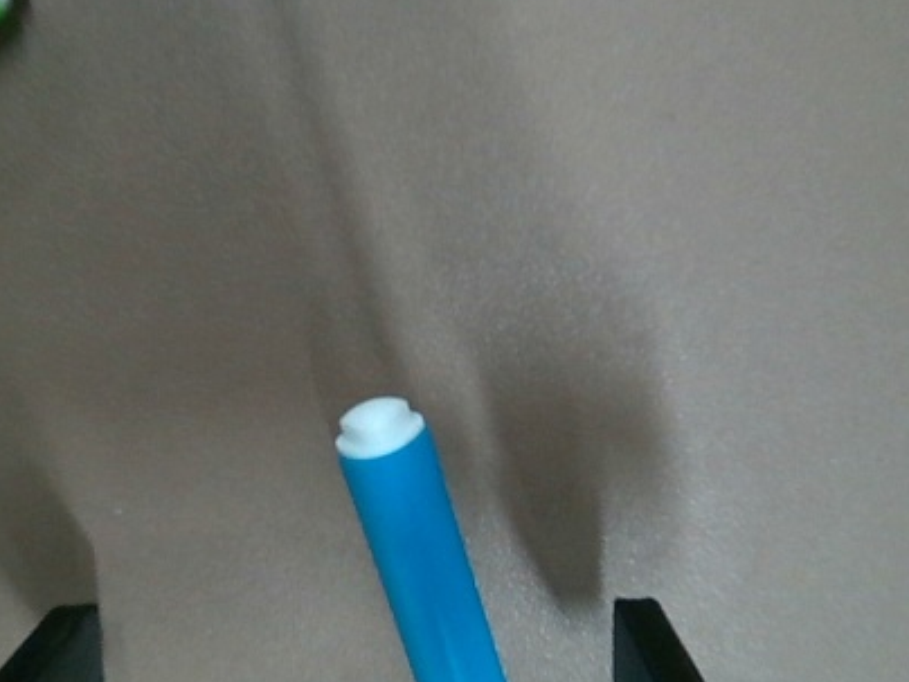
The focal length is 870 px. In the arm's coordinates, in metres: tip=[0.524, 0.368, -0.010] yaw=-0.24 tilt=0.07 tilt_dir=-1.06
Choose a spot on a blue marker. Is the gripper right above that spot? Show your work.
Blue marker: at (430, 626)
Going straight down, the gripper lands at: (357, 617)
Gap right in the picture ≈ 0.013 m
Gap up in the picture ≈ 0.009 m
Picture right, in the arm's axes = (cos(yaw), sin(yaw)) = (cos(-0.24), sin(-0.24)) = (0.971, -0.238)
Picture up, in the arm's axes = (-sin(yaw), cos(yaw)) = (0.238, 0.971)
Move = gap right × picture right + gap up × picture up = 0.013 × (0.971, -0.238) + 0.009 × (0.238, 0.971) = (0.015, 0.006) m
New position = tip + move = (0.524, 0.368) + (0.015, 0.006) = (0.539, 0.374) m
Length of the move = √(0.015² + 0.006²) = 0.016 m
Lined up (within 0.02 m)? 0.016 < 0.02, so yes
